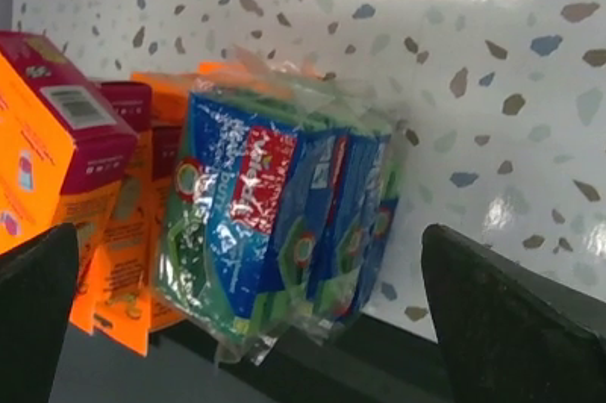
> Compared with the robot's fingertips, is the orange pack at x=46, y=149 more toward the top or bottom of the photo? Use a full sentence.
The orange pack at x=46, y=149 is nearer the top of the photo than the robot's fingertips.
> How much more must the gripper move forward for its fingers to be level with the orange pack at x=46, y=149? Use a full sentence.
For the fingertips to be even with the orange pack at x=46, y=149, the arm must advance 11.1 centimetres.
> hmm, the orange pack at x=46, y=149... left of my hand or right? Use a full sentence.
With respect to the fingers, the orange pack at x=46, y=149 is located on the left.
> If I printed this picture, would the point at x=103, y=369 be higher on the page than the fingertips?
No.
